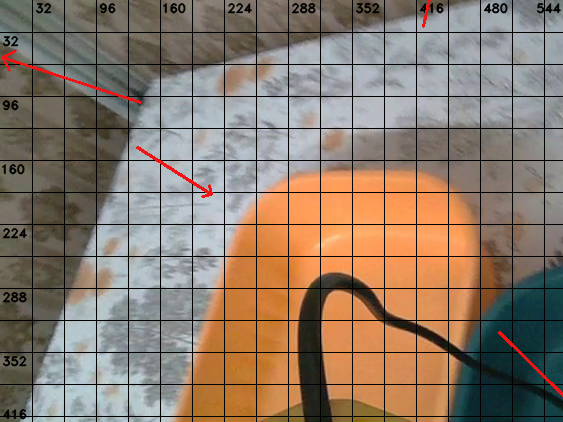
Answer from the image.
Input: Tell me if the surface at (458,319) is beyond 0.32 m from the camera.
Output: No.
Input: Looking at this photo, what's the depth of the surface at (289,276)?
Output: Along the camera's viewing axis, the surface at (289,276) is 0.363 m out.
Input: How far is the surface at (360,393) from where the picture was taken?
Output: Looking through the camera, the surface at (360,393) is about 0.307 m away.
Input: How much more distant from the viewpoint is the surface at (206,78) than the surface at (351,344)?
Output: The distance from the camera to the surface at (206,78) exceeds that to the surface at (351,344) by 0.247 m.
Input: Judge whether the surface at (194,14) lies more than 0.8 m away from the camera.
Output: No.
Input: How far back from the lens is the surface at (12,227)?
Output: The surface at (12,227) is at a depth of 0.612 m.
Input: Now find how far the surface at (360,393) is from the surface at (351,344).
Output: The segment joining the surface at (351,344) and the surface at (360,393) has a length of 0.030 m.
